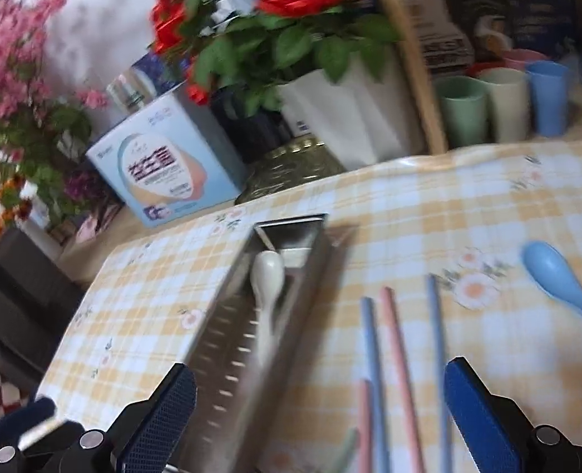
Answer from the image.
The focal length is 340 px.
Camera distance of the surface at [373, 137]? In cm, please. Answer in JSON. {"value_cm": 41.4}
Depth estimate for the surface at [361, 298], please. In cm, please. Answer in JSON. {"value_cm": 30.4}
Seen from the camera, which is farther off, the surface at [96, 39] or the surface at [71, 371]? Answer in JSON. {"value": "surface at [96, 39]"}
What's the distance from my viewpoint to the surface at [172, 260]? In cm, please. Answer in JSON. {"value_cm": 52.2}
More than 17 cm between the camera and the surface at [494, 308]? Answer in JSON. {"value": true}
